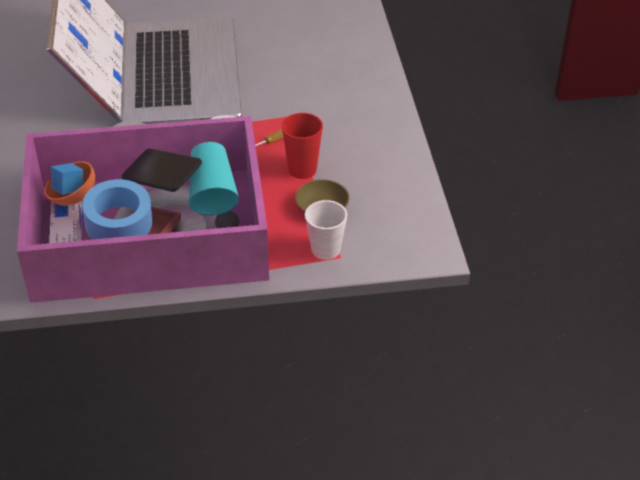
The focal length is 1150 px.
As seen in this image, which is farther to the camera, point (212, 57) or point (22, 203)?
point (212, 57)

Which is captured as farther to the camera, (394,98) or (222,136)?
(394,98)

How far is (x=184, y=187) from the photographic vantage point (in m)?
2.094

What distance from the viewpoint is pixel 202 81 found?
2.337 metres

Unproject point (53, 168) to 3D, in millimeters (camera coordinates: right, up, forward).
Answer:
(-464, 124, 2001)

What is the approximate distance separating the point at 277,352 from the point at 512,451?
66.6cm

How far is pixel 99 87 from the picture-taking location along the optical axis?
7.272 feet

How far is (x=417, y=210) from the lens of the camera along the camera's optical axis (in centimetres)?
208.0

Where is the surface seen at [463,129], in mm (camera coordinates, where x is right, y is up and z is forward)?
(466, 359, 3739)

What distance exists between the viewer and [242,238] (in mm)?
1876

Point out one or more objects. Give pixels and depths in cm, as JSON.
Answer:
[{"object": "phone", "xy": [162, 169], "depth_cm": 197.0}]

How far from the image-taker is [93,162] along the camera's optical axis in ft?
6.866

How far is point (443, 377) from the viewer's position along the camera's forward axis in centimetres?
299.9

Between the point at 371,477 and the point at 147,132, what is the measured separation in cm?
113.3

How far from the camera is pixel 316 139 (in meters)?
2.075

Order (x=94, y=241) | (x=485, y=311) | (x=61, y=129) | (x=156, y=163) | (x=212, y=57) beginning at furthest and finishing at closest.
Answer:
1. (x=485, y=311)
2. (x=212, y=57)
3. (x=61, y=129)
4. (x=156, y=163)
5. (x=94, y=241)

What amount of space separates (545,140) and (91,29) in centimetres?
183.0

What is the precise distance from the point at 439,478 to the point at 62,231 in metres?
1.235
